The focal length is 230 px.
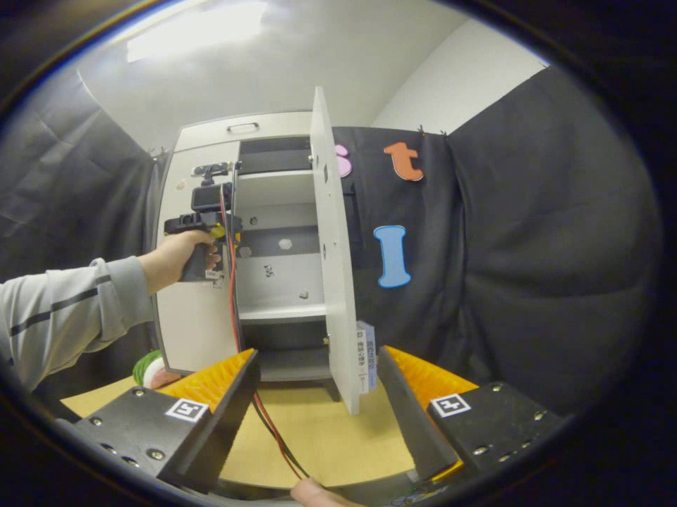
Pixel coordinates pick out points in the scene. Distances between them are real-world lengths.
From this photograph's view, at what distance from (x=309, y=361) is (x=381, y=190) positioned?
86.9 cm

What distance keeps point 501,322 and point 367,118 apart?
106.44 inches

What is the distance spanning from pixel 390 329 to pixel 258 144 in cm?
100.9

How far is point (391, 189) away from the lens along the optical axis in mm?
1016

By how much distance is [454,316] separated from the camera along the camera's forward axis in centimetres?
100.6

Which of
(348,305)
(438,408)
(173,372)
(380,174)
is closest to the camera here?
(438,408)

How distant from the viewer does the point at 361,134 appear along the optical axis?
1.089 m

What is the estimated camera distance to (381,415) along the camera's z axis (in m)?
0.459

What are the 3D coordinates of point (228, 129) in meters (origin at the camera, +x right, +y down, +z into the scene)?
(-0.365, -0.490, 0.600)

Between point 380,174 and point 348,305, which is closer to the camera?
point 348,305

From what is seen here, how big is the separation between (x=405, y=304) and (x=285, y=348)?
0.567 metres

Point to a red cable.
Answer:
(232, 293)

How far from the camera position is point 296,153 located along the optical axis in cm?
74.0

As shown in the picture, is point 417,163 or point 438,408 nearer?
point 438,408

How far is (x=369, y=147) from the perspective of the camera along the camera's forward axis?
106.3 centimetres

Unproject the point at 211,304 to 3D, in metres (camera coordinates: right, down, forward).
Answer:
(-0.318, 0.147, 0.494)

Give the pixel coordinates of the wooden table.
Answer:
[321, 436]

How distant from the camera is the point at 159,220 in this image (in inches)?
18.94

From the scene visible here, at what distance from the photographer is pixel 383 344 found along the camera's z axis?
966 millimetres
